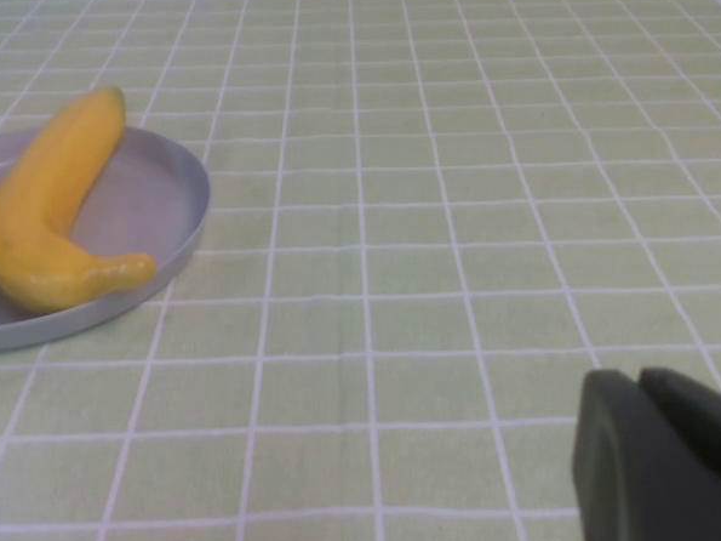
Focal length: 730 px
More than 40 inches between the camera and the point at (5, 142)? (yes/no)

No.

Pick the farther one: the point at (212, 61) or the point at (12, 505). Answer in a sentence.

Out of the point at (212, 61) and the point at (12, 505), the one further from the camera is the point at (212, 61).

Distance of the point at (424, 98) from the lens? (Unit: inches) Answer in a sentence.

Looking through the camera, the point at (424, 98) is about 19.2 inches away.

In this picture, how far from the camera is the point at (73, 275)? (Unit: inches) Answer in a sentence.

The picture puts the point at (73, 275) at a depth of 11.6 inches.

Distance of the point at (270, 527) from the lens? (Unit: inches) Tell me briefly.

The depth of the point at (270, 527) is 9.6 inches.

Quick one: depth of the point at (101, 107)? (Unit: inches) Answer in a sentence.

The z-distance from the camera to the point at (101, 107) is 15.7 inches.

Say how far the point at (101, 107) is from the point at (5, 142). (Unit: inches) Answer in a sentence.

The point at (101, 107) and the point at (5, 142) are 2.4 inches apart.

